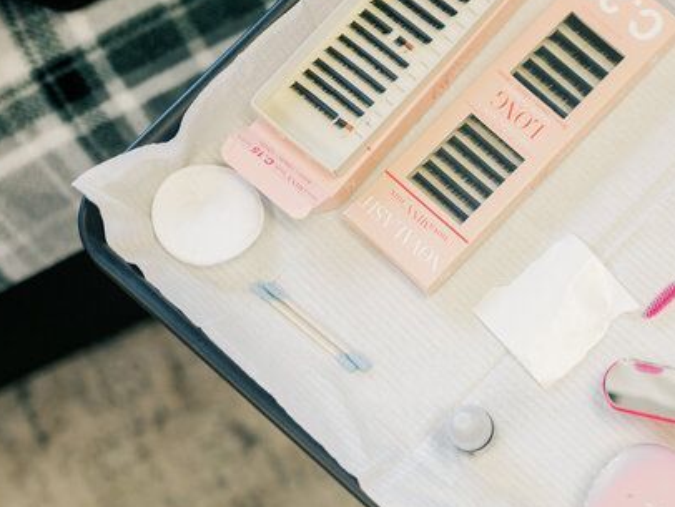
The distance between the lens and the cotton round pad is 80.9 centimeters.
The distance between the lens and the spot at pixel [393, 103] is 79.2 centimeters.
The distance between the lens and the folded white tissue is 79.7 centimeters.
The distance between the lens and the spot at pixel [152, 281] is 80.9 centimeters.
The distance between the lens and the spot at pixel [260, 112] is 79.3 centimeters.
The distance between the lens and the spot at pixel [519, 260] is 80.7 centimeters.
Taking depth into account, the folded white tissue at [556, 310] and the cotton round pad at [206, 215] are 18.4 centimeters apart.
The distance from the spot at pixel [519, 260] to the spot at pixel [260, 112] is 14.9 centimeters.
